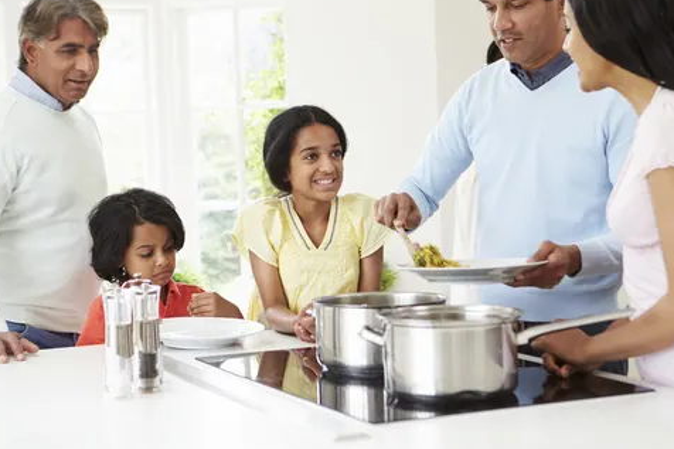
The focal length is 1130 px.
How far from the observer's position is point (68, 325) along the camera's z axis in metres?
2.93

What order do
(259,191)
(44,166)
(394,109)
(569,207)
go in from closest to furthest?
(569,207), (44,166), (394,109), (259,191)

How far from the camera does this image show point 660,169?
1661 millimetres

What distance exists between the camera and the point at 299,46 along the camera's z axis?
498cm

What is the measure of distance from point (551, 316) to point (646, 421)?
934 millimetres

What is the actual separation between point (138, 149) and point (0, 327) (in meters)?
3.23

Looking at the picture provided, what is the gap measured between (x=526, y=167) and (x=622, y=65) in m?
0.66

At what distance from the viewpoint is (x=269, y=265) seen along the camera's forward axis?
9.41ft

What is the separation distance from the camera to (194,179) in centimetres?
562

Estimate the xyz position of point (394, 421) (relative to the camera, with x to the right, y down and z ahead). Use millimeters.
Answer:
(79, 270, 1548)

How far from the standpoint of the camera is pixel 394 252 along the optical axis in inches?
183

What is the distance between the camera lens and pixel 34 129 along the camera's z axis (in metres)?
2.86

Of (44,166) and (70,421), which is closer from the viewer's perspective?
(70,421)

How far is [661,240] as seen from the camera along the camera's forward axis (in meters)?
1.66

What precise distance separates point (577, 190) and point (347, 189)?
8.27ft

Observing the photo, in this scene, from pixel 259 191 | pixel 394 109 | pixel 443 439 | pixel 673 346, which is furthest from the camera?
pixel 259 191

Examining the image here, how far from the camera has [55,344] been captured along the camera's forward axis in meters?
2.90

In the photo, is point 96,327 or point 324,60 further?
point 324,60

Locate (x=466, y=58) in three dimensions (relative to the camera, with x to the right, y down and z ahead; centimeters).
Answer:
(52, -67, 453)

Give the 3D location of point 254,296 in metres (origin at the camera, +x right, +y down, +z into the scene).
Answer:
(-0.23, 0.20, 3.08)

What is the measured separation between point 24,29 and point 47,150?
34 centimetres

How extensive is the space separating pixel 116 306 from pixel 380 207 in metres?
0.87
